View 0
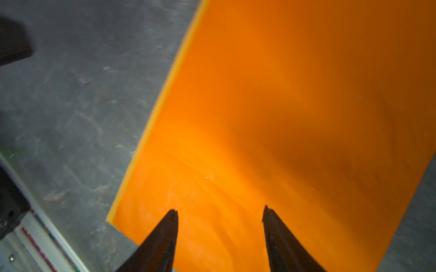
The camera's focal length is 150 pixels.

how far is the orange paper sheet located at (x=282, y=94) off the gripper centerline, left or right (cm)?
right 7.4
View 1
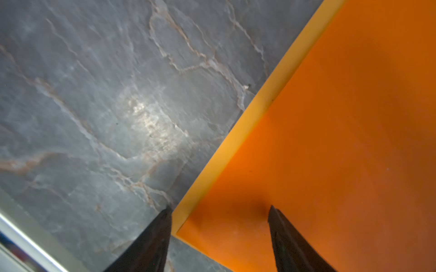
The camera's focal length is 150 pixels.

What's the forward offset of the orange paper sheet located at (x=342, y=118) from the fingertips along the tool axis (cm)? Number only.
2.1
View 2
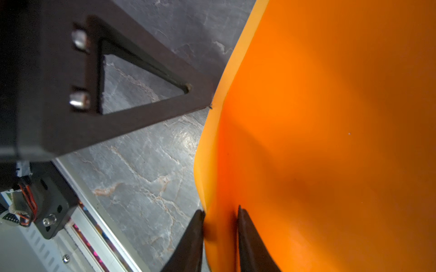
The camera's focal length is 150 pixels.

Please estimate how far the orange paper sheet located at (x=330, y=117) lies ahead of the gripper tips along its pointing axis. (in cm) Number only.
3.5
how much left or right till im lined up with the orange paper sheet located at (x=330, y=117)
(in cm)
right 7.7
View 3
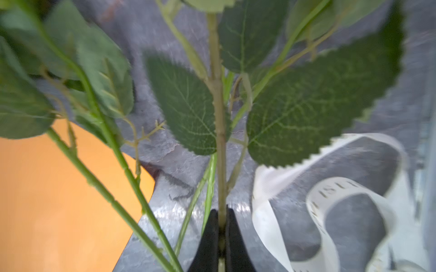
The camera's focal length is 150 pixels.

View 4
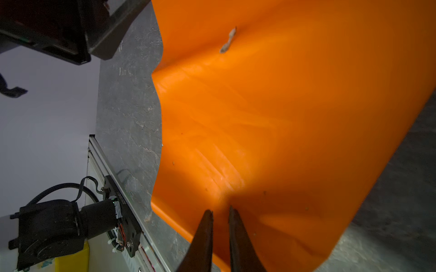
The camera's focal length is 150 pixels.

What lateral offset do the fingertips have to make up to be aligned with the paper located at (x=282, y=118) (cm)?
right 3.4
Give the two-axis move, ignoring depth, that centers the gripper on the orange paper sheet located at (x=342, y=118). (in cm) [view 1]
right 7.3 and up 5.3
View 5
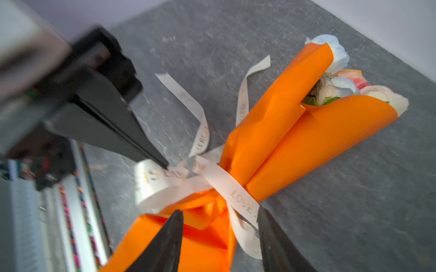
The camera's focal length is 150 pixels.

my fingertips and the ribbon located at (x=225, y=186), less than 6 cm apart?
No
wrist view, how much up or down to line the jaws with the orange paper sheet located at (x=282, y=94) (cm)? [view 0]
up 4.4
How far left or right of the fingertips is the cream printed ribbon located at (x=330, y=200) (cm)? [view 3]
right 9.0
